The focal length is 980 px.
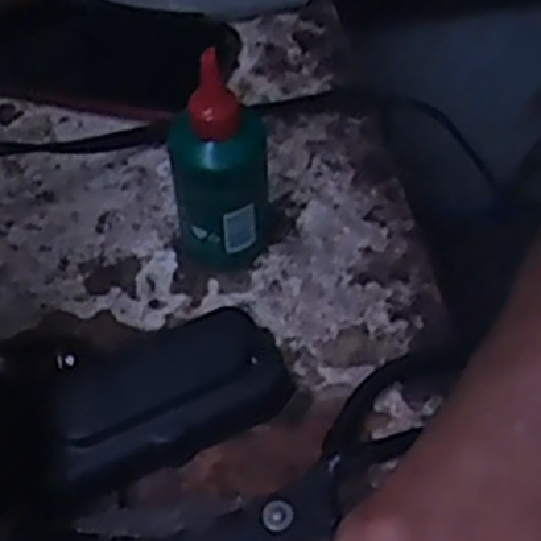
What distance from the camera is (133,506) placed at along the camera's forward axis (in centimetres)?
38.6

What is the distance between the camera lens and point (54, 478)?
37.5cm

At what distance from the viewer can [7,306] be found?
17.43 inches

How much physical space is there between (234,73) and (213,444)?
214 mm

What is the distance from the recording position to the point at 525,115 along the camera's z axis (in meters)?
1.125

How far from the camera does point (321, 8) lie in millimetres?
542

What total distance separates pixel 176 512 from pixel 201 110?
6.19 inches

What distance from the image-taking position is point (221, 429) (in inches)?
15.73

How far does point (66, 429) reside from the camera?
383 mm

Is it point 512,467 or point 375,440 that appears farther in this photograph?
point 375,440

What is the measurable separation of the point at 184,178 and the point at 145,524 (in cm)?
14.0

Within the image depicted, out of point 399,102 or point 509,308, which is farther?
point 399,102

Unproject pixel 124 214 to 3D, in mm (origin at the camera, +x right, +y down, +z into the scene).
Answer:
(-70, -27, 470)

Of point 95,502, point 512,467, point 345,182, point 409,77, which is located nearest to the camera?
point 512,467

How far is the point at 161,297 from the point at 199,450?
3.02 inches

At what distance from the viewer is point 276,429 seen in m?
0.405

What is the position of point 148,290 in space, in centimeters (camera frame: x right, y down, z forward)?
(-5.6, 0.9, 44.6)

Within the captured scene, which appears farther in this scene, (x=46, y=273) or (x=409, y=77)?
(x=409, y=77)

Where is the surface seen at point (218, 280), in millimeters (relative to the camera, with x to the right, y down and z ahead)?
(-24, 5, 447)

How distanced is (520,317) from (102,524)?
0.595 ft

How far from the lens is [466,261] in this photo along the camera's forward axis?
102.0 cm

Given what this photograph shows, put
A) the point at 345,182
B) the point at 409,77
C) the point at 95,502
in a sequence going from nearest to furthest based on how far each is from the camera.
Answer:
the point at 95,502
the point at 345,182
the point at 409,77

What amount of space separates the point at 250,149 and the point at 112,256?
0.097m
